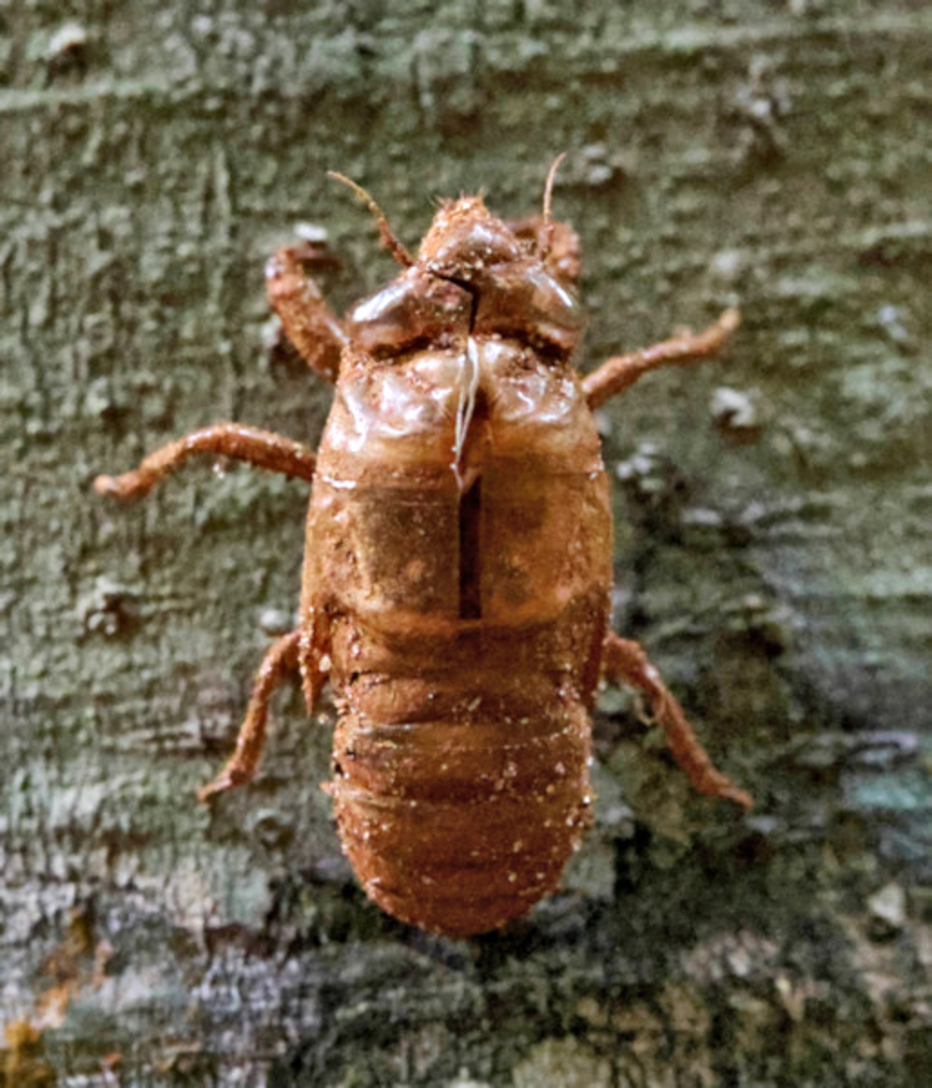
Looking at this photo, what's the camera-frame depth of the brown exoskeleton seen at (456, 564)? ~4.7 centimeters.
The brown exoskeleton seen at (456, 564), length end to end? ~2.8 centimeters.
